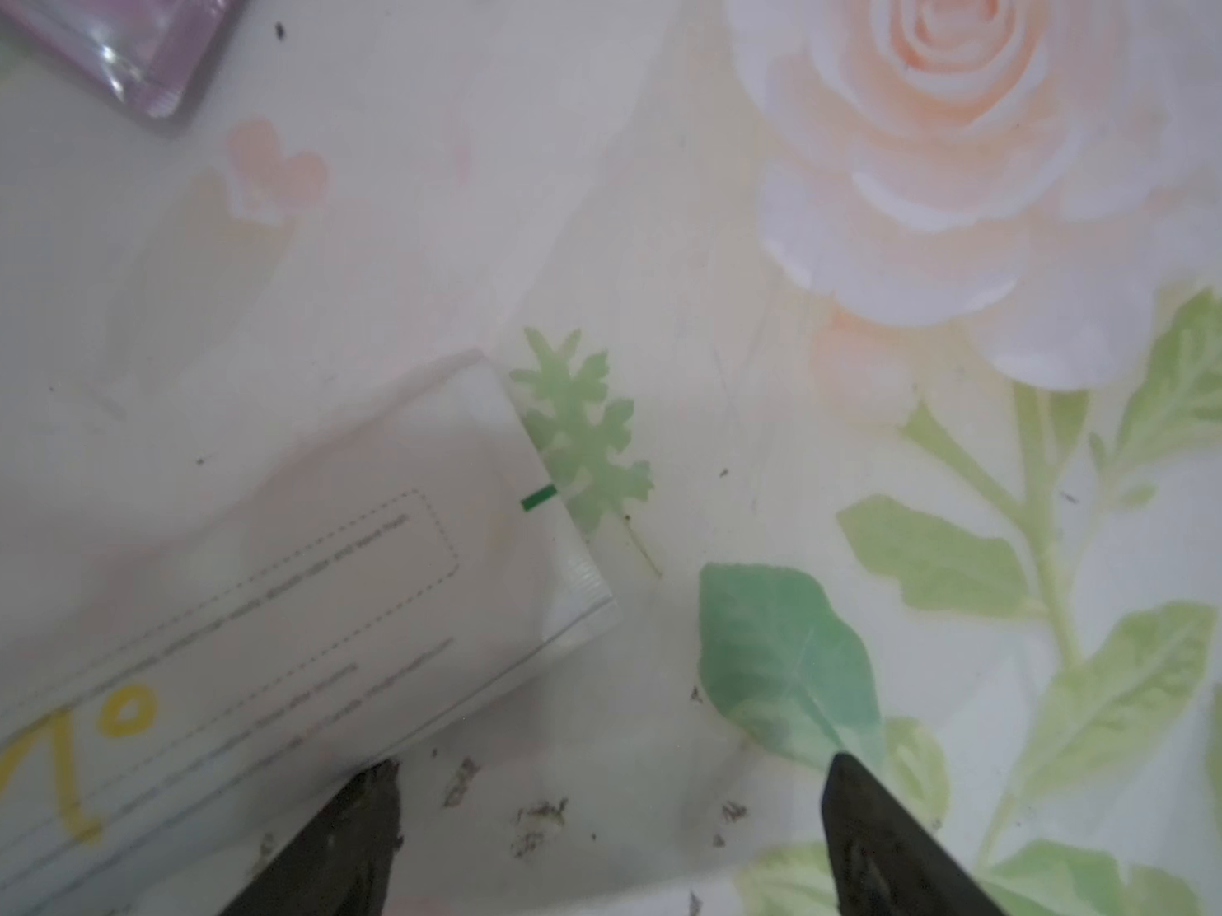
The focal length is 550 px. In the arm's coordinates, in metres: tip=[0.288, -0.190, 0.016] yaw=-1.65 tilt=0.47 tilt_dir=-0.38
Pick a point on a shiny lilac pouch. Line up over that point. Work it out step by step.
Shiny lilac pouch: pixel (125, 61)
Where the gripper would land: (617, 775)
Offset right in the picture ~ -0.077 m
Offset up in the picture ~ 0.112 m
Picture right, in the arm's axes = (cos(yaw), sin(yaw)) = (cos(-1.65), sin(-1.65)) = (-0.079, -0.997)
Picture up, in the arm's axes = (-sin(yaw), cos(yaw)) = (0.997, -0.079)
Move = offset right * picture right + offset up * picture up = -0.077 * (-0.079, -0.997) + 0.112 * (0.997, -0.079) = (0.118, 0.068) m
Goal = tip + move = (0.288, -0.190) + (0.118, 0.068) = (0.406, -0.122) m
Length of the move = sqrt(0.118**2 + 0.068**2) = 0.136 m
Lined up already (within 0.02 m)? 0.136 >= 0.02, so no
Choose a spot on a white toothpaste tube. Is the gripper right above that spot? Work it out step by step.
White toothpaste tube: pixel (227, 617)
Where the gripper would land: (617, 775)
Offset right in the picture ~ -0.065 m
Offset up in the picture ~ 0.030 m
Picture right, in the arm's axes = (cos(yaw), sin(yaw)) = (cos(-1.65), sin(-1.65)) = (-0.079, -0.997)
Picture up, in the arm's axes = (-sin(yaw), cos(yaw)) = (0.997, -0.079)
Move = offset right * picture right + offset up * picture up = -0.065 * (-0.079, -0.997) + 0.030 * (0.997, -0.079) = (0.035, 0.062) m
Goal = tip + move = (0.288, -0.190) + (0.035, 0.062) = (0.323, -0.128) m
Length of the move = sqrt(0.035**2 + 0.062**2) = 0.071 m
Lined up (within 0.02 m)? 0.071 >= 0.02, so no
